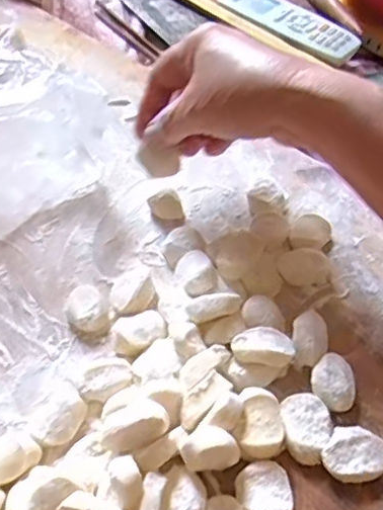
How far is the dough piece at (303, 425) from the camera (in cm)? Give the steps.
Endpoints: (306, 392), (306, 465)
Real size ≈ 3.8 cm
Apparent size = 465 - 392 = 73 px
Focal length ≈ 600 px
Depth = focal length * real size / apparent size = 600 * 3.8 / 73 = 31.2 cm
